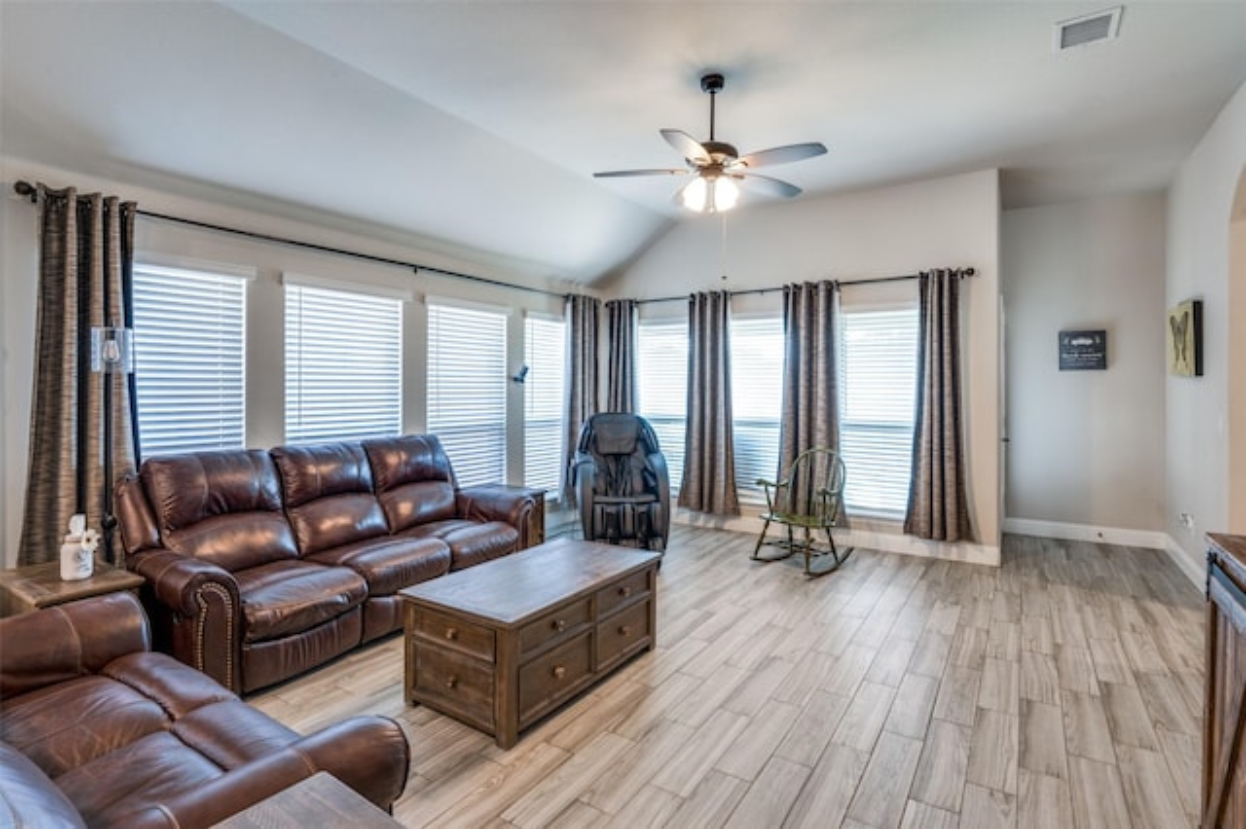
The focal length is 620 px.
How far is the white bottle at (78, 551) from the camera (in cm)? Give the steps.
Endpoints: (83, 514), (74, 581)
Real size ≈ 27.8 cm
Size in pixels = √((83 − 74)² + (581 − 514)²) = 68 px
Distance from the camera = focal length × real size / size in pixels = 620 × 27.8 / 68 = 253.5 cm
